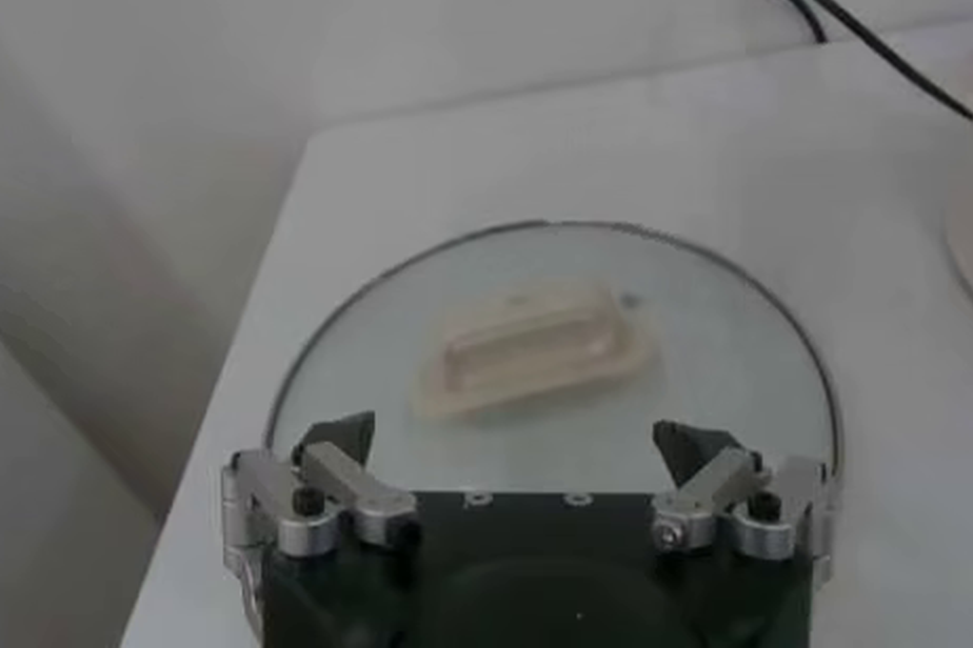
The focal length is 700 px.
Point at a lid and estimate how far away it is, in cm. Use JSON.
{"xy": [736, 377], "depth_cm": 34.0}
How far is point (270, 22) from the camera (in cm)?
56.4
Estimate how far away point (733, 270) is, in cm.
39.7
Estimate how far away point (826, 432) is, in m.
0.310
